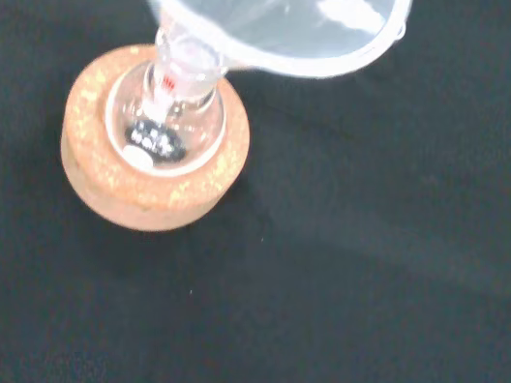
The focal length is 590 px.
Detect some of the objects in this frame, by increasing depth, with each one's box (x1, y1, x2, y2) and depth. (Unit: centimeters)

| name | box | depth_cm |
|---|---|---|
| cork ring stand | [61, 45, 250, 232] | 23.6 |
| round-bottom glass flask | [105, 23, 226, 177] | 23.6 |

